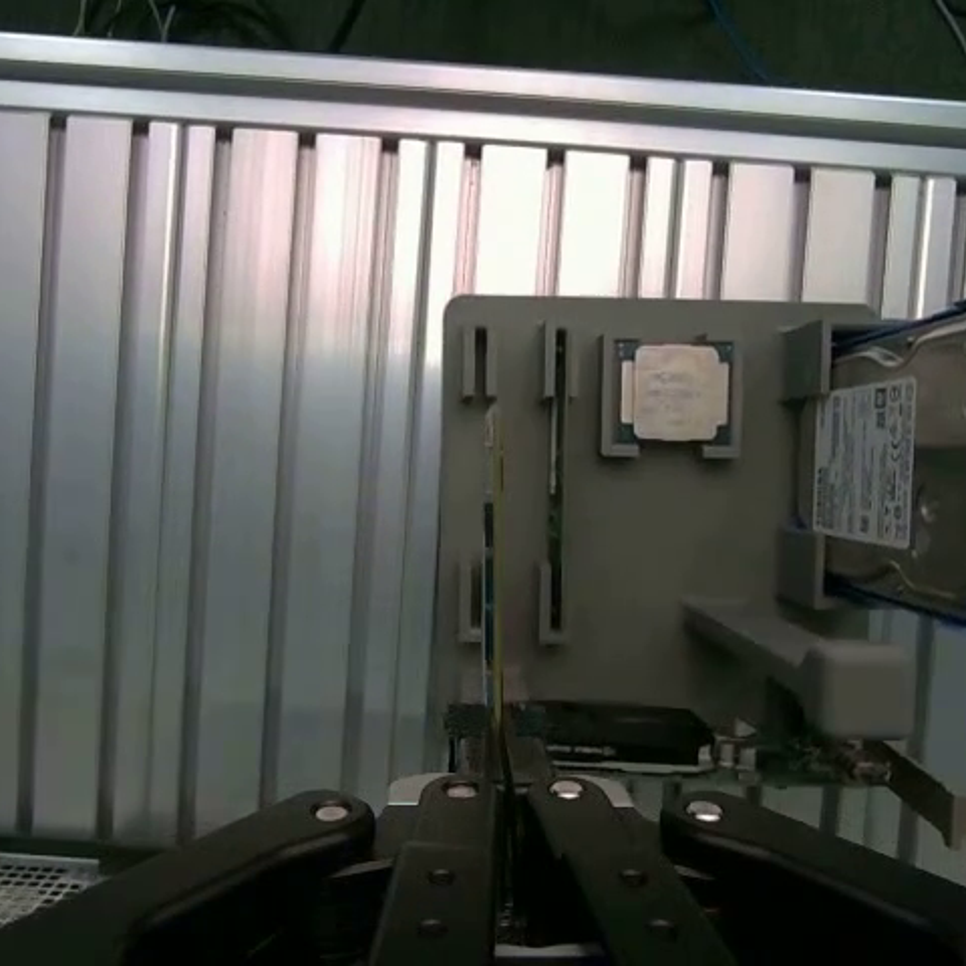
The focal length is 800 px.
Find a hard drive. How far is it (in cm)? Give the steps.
Position in the image: (942, 463)
Endpoints: (944, 314), (944, 616)
Size in pixels = 616 - 314 = 302 px
Physical size ≈ 10.3 cm
Distance = focal length · physical size / size in pixels = 800 · 10.3 / 302 = 27.3 cm
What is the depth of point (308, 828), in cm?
9.6
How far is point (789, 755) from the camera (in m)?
0.318
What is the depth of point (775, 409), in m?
0.370
